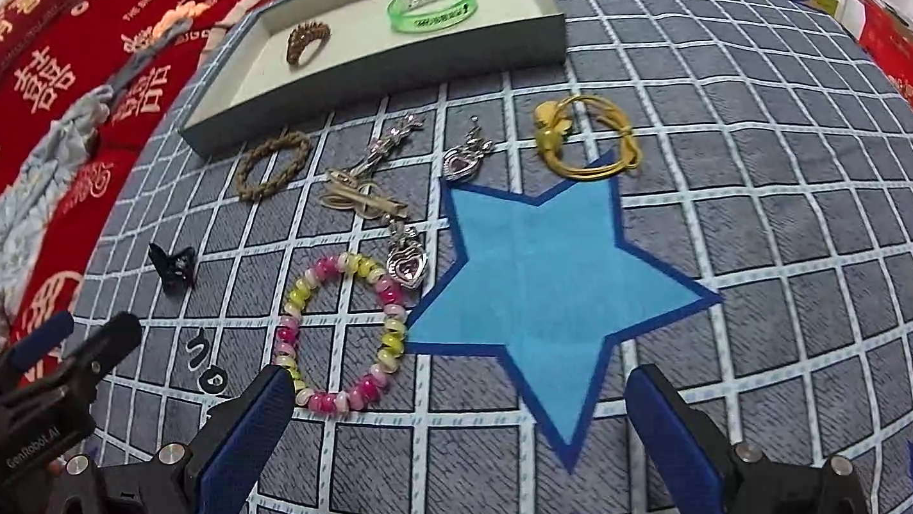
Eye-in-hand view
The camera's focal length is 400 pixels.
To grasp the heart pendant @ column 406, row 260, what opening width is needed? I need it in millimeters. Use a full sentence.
For the heart pendant @ column 406, row 260, the width is 18 mm.
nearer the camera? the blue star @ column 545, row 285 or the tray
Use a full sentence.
Looking at the blue star @ column 545, row 285 and the tray, the camera sits closer to the blue star.
